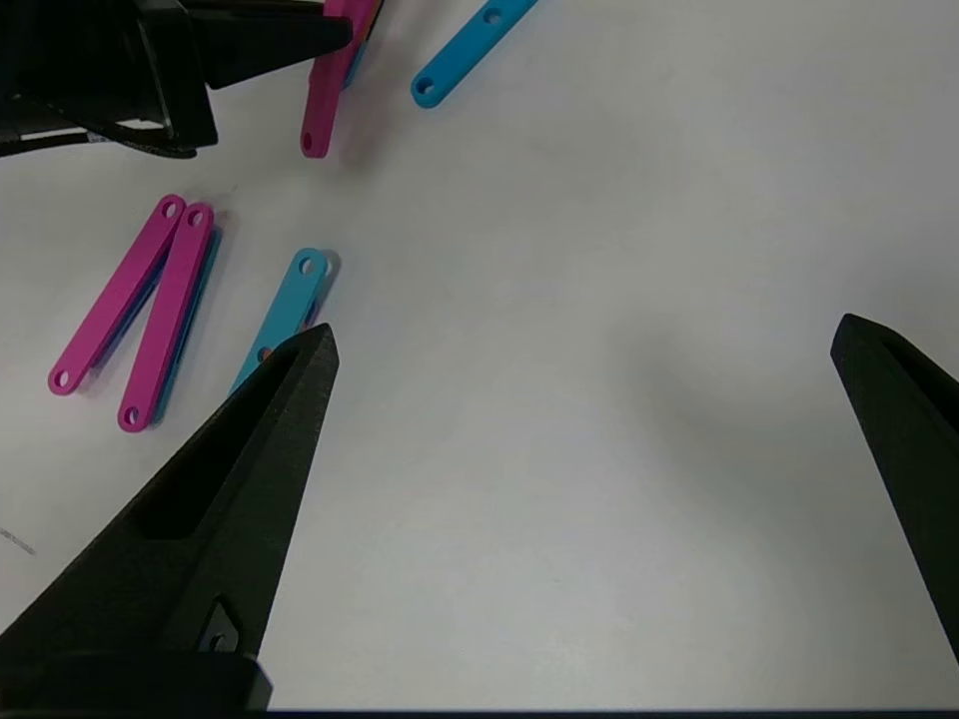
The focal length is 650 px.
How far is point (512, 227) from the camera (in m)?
0.317
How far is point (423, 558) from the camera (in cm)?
29.3
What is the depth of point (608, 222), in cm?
30.5
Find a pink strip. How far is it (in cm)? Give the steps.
Pixel: (142, 261)
Edges: (56, 393), (181, 198)
Span in the image = √((181 - 56)² + (393 - 198)²) = 232 px
Actual span ≈ 12.9 cm
Distance = focal length × actual span / span in the image = 650 × 12.9 / 232 = 36.1 cm
